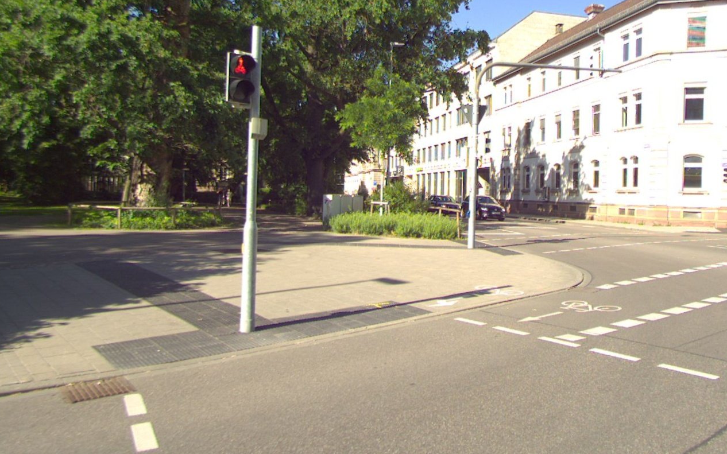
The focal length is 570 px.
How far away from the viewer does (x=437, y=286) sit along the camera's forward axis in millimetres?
9622

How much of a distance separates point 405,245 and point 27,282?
8.93 meters

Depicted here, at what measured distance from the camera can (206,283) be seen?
9341 mm

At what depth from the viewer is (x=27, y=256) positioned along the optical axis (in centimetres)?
1176

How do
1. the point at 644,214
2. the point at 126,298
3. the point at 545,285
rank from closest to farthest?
1. the point at 126,298
2. the point at 545,285
3. the point at 644,214

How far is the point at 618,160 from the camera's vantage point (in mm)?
34021

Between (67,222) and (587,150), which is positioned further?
(587,150)

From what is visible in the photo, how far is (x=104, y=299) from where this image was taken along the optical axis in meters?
7.93

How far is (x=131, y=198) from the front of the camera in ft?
80.9

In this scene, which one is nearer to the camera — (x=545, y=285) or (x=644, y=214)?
(x=545, y=285)

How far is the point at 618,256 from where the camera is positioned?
14.0 metres

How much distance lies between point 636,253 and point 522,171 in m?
34.4

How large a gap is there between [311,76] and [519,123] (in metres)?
25.0

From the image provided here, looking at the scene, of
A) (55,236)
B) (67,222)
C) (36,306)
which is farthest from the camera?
(67,222)

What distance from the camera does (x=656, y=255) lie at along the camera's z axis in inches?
563

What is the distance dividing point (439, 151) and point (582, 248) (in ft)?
184

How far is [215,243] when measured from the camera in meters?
14.9

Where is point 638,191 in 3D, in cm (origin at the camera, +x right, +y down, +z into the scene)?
(1671, -202, 3338)

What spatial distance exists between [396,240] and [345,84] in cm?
1509

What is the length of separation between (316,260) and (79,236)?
7634 millimetres

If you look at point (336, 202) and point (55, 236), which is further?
point (336, 202)

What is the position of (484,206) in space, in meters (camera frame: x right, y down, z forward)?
(6.93, -1.10, 31.97)

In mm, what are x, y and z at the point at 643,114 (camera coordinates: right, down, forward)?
(16119, -6200, 31388)
